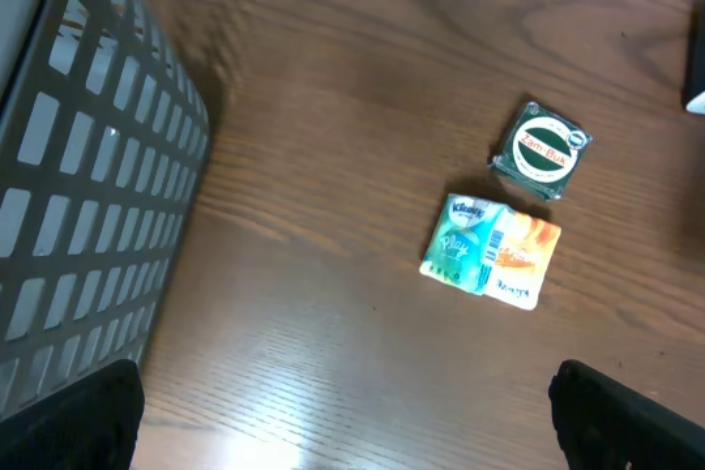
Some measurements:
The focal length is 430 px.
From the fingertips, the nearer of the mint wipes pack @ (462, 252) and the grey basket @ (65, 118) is the grey basket.
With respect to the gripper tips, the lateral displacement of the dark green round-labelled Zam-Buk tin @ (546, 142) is 17.3 centimeters to the right.
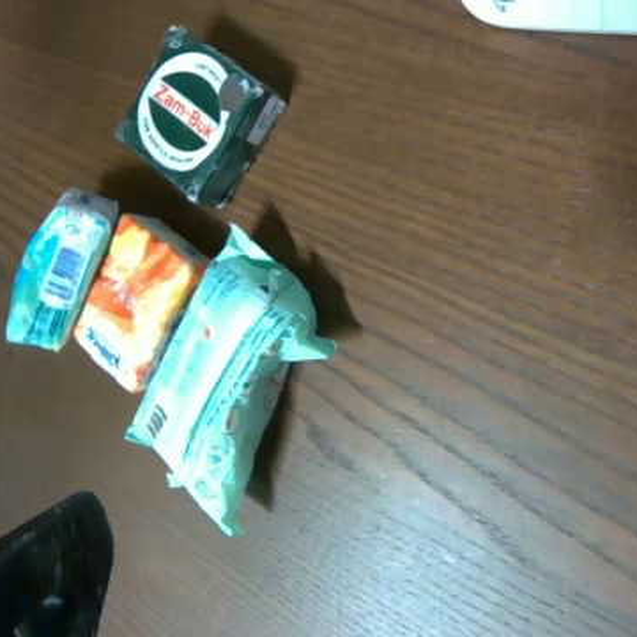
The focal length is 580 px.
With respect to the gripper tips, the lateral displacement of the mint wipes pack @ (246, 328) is 6.0 centimeters to the left.
